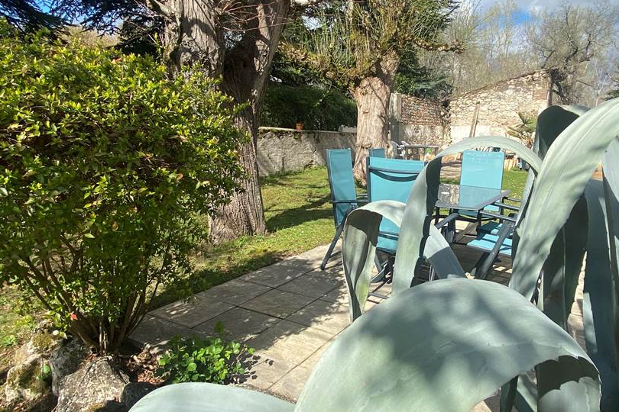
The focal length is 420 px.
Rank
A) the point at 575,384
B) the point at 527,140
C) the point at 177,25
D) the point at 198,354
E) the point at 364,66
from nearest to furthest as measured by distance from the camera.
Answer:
the point at 575,384
the point at 198,354
the point at 177,25
the point at 364,66
the point at 527,140

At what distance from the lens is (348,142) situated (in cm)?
1547

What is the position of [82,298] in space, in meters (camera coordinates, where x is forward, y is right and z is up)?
(2.49, -1.22, -0.50)

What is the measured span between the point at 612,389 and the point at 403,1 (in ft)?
31.2

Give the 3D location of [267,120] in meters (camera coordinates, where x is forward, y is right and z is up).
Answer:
(13.23, -1.22, 2.62)

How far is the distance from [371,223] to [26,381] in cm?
242

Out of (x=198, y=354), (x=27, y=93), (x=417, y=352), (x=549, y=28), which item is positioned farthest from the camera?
(x=549, y=28)

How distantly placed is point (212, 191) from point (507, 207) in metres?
3.24

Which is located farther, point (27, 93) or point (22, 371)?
point (22, 371)

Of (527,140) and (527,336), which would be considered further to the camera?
(527,140)

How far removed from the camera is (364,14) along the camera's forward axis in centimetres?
967

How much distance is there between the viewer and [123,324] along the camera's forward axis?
277 cm

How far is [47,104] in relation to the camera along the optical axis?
79.9 inches

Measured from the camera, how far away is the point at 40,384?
265 centimetres

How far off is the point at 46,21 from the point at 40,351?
13901 mm

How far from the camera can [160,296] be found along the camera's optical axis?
3884 millimetres

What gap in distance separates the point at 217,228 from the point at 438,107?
19582 millimetres

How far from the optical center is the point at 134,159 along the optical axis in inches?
87.9

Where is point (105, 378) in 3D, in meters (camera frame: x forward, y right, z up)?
(2.35, -1.03, -0.89)

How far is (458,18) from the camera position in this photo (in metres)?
11.7

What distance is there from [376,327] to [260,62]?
16.7 feet

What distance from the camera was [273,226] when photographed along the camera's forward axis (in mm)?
6552

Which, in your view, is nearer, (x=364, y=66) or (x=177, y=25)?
(x=177, y=25)
